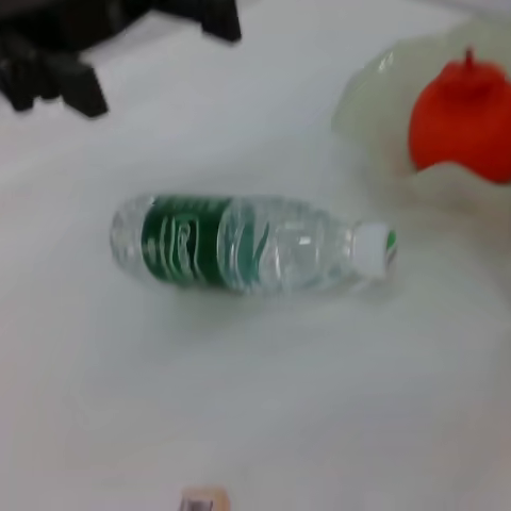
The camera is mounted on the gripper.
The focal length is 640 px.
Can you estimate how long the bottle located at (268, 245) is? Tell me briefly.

Looks like 17.9 cm.

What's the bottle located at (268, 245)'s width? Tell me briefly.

Roughly 5.7 cm.

